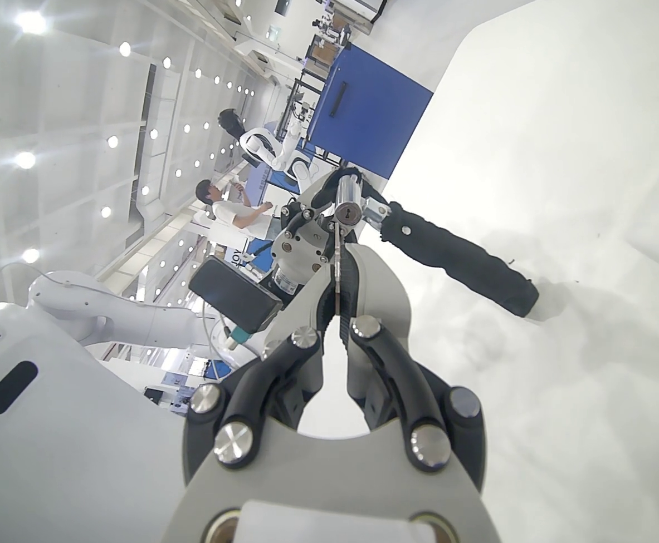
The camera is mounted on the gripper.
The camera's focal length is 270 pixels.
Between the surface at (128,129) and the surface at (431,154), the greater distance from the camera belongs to the surface at (128,129).
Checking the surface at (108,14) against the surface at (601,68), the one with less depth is the surface at (601,68).
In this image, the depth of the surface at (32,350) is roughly 0.293 m.
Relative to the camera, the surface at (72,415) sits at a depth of 0.294 m.
